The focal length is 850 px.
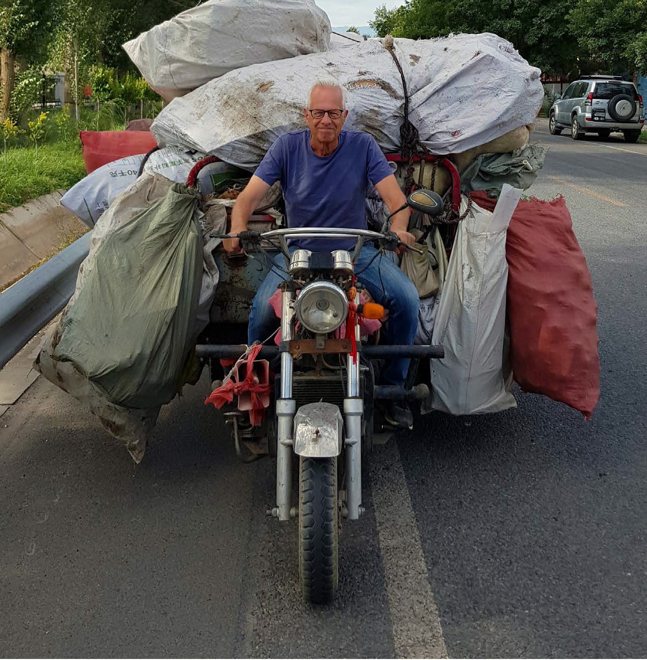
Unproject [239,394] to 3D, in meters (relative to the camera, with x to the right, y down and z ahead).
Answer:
(-0.35, 0.27, 3.47)

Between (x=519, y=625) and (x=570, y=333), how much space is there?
4.96ft

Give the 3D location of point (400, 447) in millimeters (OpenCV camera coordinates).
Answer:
(387, 593, 4277)

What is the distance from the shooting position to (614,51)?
30.5 metres

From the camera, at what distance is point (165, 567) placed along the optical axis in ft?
10.6

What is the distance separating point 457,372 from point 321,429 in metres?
1.26

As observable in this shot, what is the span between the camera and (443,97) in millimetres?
4559

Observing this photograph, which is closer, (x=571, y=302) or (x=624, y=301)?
(x=571, y=302)

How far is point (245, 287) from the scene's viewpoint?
4.21m

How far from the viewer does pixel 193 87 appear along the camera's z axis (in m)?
5.33

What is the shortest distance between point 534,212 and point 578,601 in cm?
201

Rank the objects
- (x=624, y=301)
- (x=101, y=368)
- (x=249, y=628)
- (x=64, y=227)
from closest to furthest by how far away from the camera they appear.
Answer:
(x=249, y=628) → (x=101, y=368) → (x=624, y=301) → (x=64, y=227)

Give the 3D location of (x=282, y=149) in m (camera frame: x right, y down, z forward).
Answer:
(-0.20, -0.88, 4.17)

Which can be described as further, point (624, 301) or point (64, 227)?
point (64, 227)

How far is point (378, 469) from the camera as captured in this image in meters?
4.04

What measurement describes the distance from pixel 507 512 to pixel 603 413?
1315 millimetres

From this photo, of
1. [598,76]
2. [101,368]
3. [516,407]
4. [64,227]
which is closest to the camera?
[101,368]

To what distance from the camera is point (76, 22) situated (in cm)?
1653

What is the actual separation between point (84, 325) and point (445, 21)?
160 ft

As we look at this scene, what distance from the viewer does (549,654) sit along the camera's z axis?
2.72 metres

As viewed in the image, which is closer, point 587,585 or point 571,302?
point 587,585

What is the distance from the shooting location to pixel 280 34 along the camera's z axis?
16.9ft

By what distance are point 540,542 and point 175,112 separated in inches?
122
